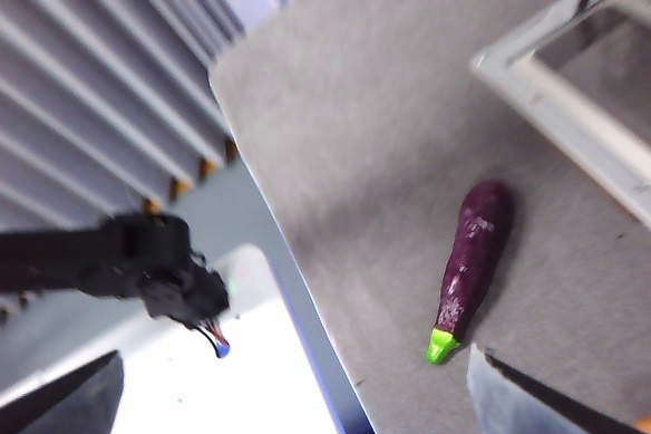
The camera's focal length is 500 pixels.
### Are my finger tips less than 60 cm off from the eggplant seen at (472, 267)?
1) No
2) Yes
2

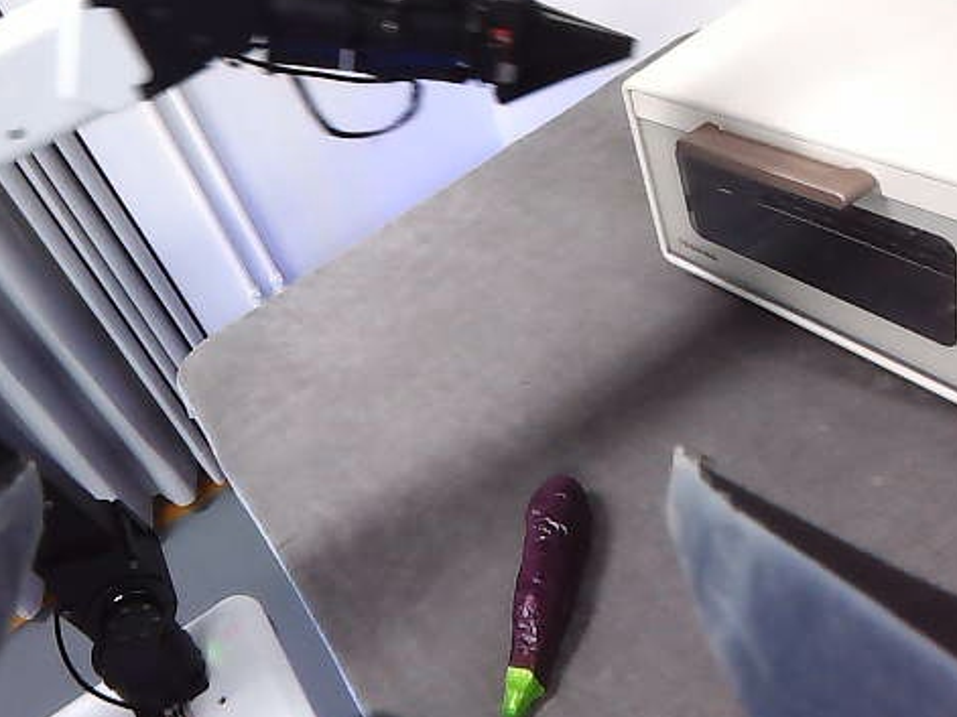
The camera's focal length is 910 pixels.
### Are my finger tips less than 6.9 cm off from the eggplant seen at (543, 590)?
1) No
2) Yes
2

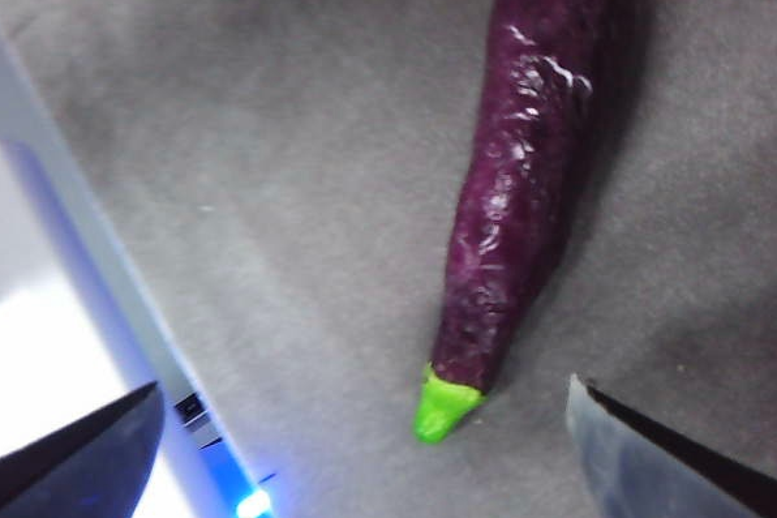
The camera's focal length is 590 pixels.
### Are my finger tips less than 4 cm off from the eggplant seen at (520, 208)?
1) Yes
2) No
2

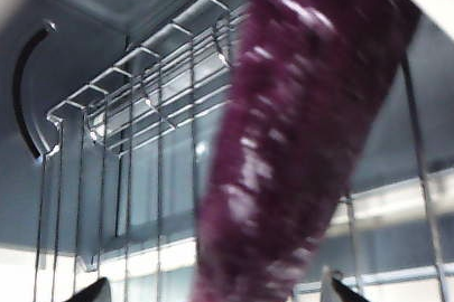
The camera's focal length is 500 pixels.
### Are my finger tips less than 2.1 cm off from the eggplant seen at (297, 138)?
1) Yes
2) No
2

